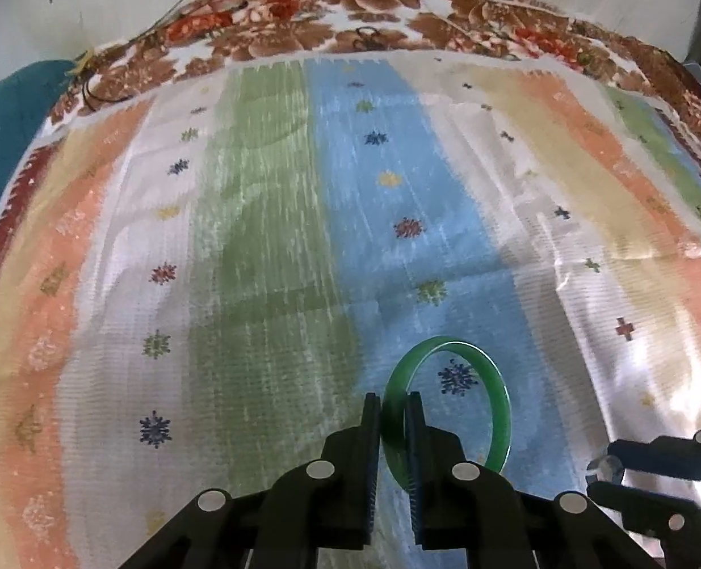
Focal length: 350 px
Query: depth from camera for pixel (120, 156)
Report lengths in centimetres. Answer in JSON.
Result: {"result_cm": 32.2}
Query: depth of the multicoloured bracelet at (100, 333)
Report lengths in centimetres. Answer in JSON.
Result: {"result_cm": null}
Query: How far off is pixel (280, 521) from whoever took this picture (centimetres)? Answer in JSON.
Result: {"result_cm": 5.7}
Query: In this picture, how far from the camera is the striped cloth at (250, 264) (centimetres)? Answer in JSON.
Result: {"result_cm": 24.0}
